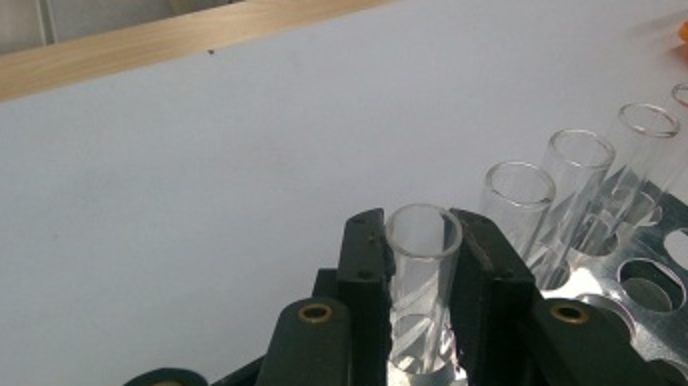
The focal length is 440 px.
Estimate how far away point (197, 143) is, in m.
0.27
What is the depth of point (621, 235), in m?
0.14
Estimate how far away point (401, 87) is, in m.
0.31
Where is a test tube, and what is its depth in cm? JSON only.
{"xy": [423, 229], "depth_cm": 9.7}
